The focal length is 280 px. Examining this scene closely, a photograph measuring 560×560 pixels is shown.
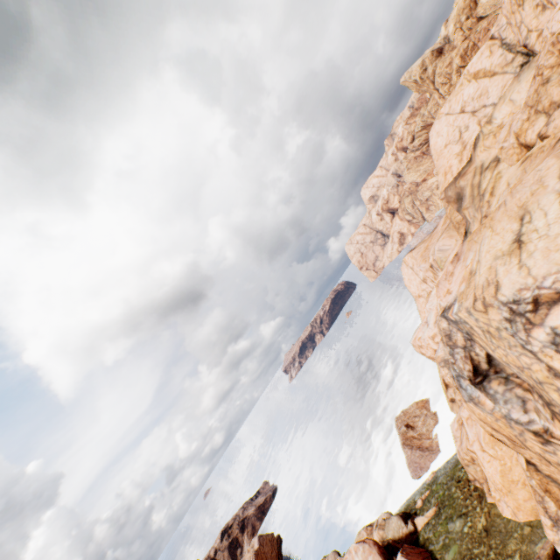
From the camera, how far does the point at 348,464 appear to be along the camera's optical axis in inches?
2520

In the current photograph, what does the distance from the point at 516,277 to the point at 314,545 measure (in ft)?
232

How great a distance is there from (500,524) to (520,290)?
2702 centimetres

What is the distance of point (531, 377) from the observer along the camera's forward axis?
36.3ft

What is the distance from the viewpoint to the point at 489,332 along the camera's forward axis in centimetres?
1177

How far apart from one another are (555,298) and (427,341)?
502 inches

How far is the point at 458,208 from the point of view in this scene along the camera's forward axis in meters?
25.5

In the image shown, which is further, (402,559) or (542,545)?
(402,559)

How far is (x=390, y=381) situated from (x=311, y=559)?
129ft

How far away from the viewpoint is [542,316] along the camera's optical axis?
31.7 feet

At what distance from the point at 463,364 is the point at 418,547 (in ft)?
96.1

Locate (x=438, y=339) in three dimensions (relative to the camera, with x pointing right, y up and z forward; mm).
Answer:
(11113, -4194, 19594)

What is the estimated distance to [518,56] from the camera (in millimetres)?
24734

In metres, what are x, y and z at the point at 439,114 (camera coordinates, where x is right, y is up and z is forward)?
(19.85, 20.62, 34.81)

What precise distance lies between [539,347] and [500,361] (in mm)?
3742

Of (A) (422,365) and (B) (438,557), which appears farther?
(A) (422,365)

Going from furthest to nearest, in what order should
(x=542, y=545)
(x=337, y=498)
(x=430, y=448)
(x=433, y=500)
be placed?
(x=337, y=498) → (x=430, y=448) → (x=433, y=500) → (x=542, y=545)

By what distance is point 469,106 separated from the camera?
100.0 ft

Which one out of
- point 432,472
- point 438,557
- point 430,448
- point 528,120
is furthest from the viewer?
point 430,448

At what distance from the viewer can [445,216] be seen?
34969 mm

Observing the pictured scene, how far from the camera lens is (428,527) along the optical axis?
3228 cm

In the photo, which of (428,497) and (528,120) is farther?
(428,497)

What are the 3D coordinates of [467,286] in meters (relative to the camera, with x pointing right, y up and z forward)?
(8.71, -0.30, 13.00)
